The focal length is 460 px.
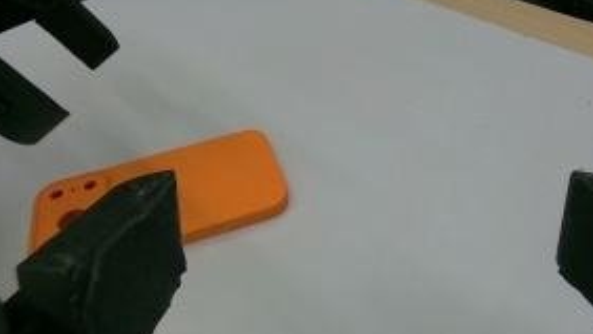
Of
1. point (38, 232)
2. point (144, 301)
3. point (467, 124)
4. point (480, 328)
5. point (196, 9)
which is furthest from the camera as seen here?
point (196, 9)

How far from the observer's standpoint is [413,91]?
1.160 feet

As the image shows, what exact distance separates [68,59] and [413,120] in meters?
0.315

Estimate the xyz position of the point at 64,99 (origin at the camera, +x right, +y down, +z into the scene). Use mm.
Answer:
(-189, -55, 386)

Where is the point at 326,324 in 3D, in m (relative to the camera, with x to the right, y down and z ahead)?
(0.016, 0.080, 0.231)

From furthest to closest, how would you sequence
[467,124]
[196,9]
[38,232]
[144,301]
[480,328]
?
[196,9] > [467,124] > [38,232] > [480,328] > [144,301]

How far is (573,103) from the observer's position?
0.327 m

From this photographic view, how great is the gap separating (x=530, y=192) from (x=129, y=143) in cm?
27.7

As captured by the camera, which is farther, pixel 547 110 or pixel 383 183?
pixel 547 110

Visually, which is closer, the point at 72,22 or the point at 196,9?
the point at 72,22

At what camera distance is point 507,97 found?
33.8 centimetres

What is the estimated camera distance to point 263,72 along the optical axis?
0.390m

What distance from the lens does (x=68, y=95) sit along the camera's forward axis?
15.36 inches

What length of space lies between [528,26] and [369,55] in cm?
18.0

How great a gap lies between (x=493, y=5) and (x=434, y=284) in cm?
36.1

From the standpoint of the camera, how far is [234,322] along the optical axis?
23.7cm

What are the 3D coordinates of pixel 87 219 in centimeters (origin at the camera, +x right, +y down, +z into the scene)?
(-3.3, 0.8, 7.5)

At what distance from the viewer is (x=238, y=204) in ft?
0.911

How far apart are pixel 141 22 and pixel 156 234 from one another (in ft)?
1.437

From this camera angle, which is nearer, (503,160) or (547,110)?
(503,160)

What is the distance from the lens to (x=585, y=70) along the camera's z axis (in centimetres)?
35.3

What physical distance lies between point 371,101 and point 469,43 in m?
0.122

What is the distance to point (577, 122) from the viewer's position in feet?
1.025
